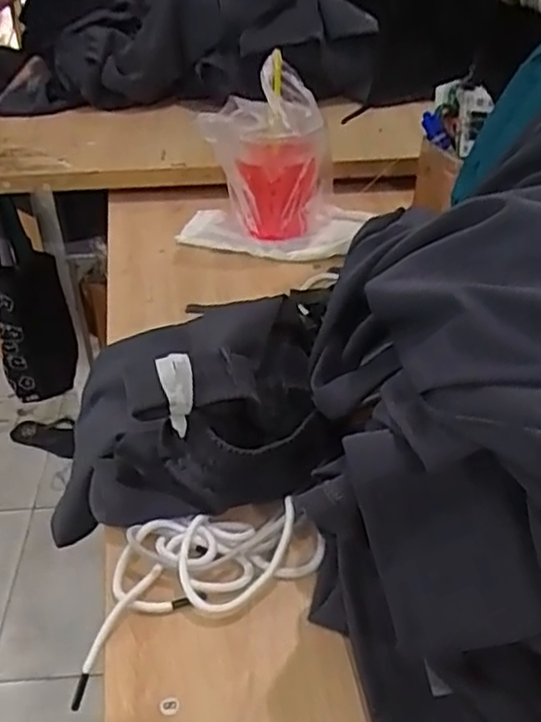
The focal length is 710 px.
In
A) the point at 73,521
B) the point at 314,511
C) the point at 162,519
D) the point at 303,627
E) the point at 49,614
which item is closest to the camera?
the point at 314,511

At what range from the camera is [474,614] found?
0.364 meters

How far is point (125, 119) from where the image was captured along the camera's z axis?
113.8 cm

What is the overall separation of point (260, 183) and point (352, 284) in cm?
40.1

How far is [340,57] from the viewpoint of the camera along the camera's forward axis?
110.5 centimetres

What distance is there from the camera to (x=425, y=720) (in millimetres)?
402

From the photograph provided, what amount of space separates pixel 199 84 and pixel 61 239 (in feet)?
1.189

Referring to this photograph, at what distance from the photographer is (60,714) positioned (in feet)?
3.854

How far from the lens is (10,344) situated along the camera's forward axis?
1250 mm

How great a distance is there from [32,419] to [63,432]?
0.114 metres

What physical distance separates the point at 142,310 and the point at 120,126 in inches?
17.82

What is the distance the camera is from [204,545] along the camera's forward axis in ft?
1.651

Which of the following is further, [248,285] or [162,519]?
[248,285]

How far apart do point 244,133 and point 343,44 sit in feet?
1.230

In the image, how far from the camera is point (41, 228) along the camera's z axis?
1266mm

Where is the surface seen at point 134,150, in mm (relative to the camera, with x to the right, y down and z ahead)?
(-198, -307, 1047)

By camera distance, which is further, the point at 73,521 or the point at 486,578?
the point at 73,521

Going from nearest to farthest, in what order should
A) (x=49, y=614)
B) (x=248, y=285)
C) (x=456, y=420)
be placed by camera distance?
(x=456, y=420) < (x=248, y=285) < (x=49, y=614)

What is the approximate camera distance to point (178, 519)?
20.35 inches

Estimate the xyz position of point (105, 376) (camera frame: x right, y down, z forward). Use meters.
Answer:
(-0.155, 0.015, 0.663)

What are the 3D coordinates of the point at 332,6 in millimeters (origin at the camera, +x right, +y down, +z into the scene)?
(91, -524, 1067)

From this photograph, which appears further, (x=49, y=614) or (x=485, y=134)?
(x=49, y=614)

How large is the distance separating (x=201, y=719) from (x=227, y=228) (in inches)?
24.60
